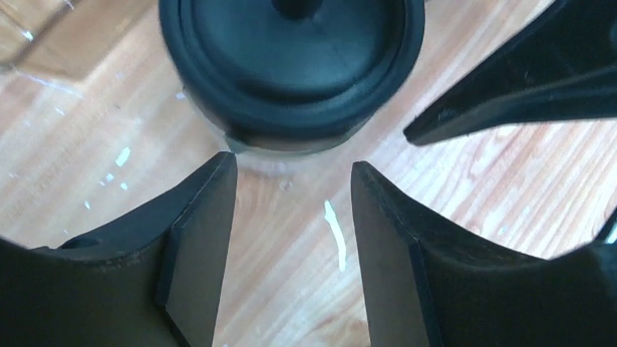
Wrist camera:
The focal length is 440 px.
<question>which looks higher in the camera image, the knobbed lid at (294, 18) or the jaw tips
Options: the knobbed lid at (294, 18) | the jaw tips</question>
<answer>the knobbed lid at (294, 18)</answer>
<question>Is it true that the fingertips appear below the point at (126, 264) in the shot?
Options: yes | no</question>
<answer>no</answer>
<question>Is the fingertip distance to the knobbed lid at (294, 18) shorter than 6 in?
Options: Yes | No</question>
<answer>Yes</answer>
